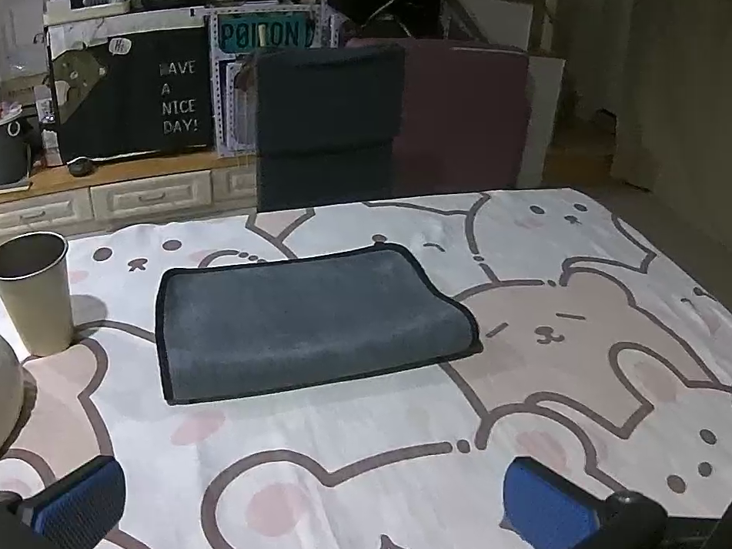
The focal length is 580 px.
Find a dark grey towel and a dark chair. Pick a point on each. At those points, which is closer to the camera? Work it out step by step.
Dark grey towel: pixel (306, 320), depth ~ 56.9 cm
Dark chair: pixel (327, 128), depth ~ 133.3 cm
Compare the depths: 56.9 < 133.3
Closer: dark grey towel
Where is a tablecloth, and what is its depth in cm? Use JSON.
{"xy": [583, 351], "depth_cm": 55.9}
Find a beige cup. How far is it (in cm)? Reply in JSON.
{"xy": [33, 292], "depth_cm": 48.0}
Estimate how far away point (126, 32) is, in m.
1.832
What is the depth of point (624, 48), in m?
2.599
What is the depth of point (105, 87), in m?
1.939
